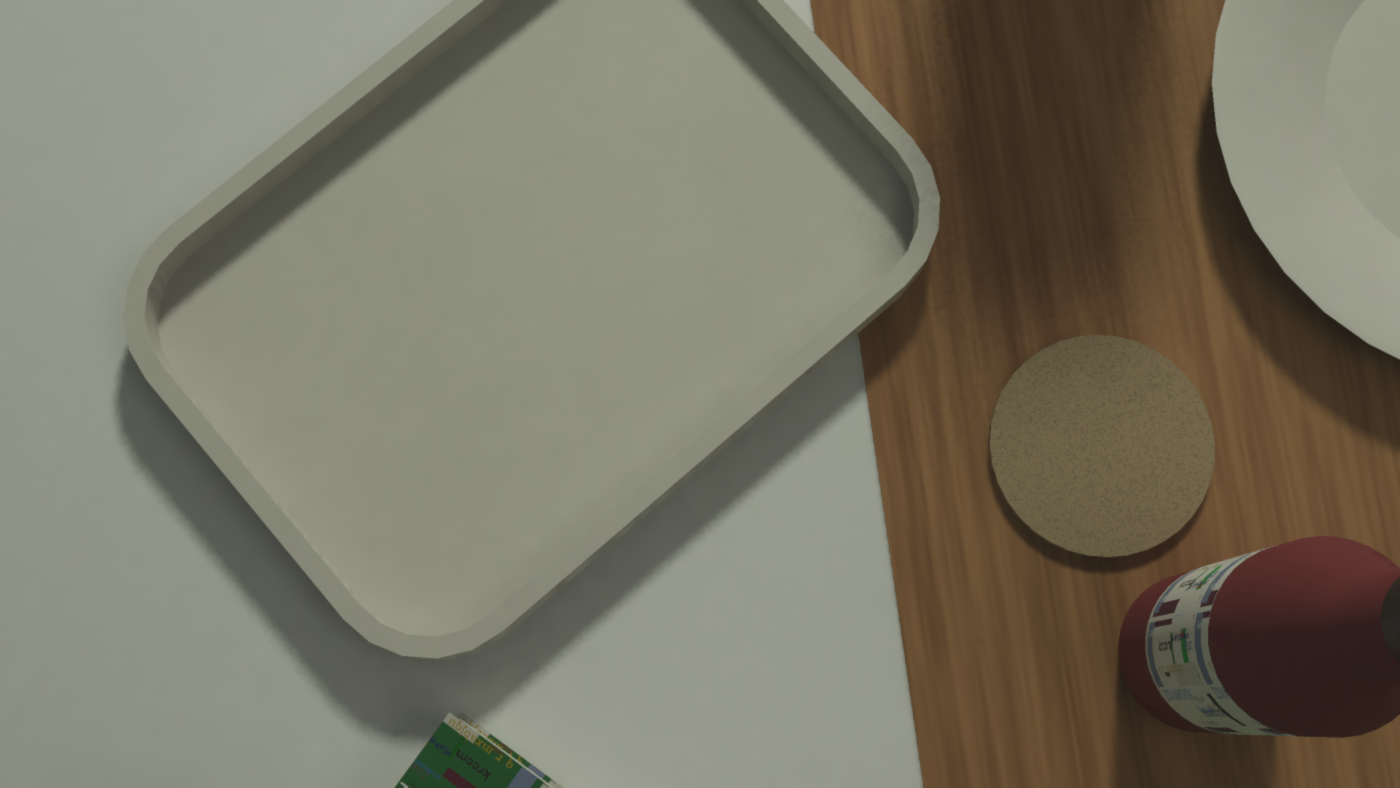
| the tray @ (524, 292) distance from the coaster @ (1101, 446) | 9.1 in. |
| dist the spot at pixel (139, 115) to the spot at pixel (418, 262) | 5.1 in. |
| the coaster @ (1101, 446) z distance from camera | 25.8 in. |
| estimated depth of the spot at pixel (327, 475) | 25.8 in. |
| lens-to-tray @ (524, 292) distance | 26.3 in. |
